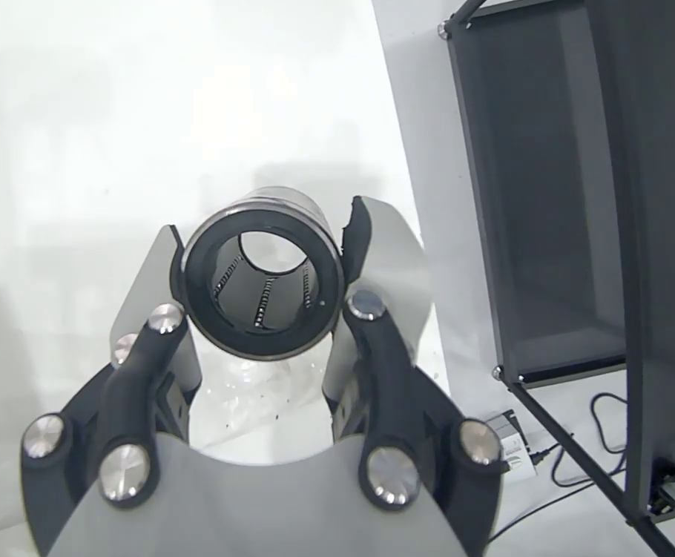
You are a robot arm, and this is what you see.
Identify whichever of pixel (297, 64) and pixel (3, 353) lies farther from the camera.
pixel (3, 353)

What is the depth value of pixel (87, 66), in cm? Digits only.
15.6

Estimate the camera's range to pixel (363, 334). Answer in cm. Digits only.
8.7

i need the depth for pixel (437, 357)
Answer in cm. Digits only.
23.5

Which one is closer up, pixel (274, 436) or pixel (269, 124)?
pixel (269, 124)

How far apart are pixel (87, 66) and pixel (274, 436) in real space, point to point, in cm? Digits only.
25.0

